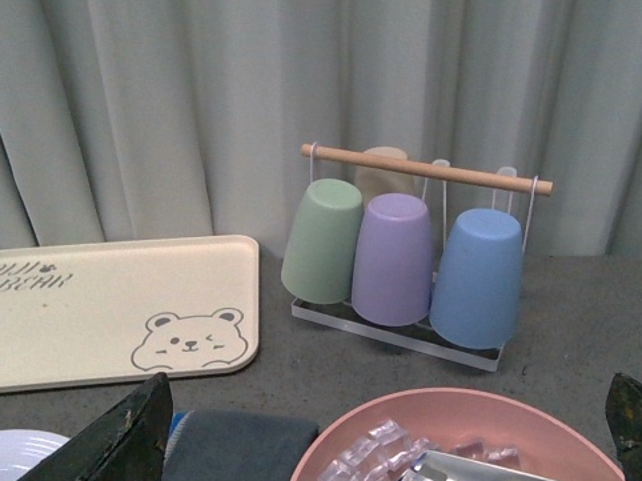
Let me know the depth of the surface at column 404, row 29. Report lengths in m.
The camera is 0.59 meters from the surface at column 404, row 29.
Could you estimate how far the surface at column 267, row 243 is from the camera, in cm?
About 73 centimeters.
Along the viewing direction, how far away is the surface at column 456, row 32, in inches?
Depth: 24 inches.
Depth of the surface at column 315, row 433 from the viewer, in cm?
Its depth is about 41 centimeters.
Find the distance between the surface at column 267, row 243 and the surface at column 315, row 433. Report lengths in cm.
About 35 centimeters apart.
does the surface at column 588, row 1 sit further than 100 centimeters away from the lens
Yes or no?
no
